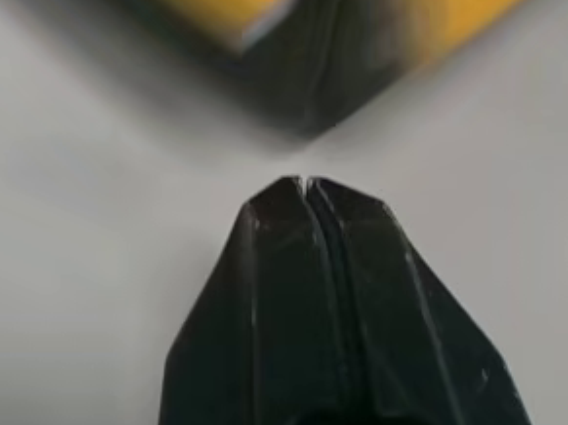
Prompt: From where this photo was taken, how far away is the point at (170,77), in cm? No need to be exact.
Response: roughly 16 cm

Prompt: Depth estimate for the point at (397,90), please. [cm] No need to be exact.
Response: roughly 17 cm

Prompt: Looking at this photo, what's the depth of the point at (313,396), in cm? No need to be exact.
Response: roughly 6 cm

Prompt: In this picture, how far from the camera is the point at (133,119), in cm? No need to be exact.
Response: roughly 15 cm

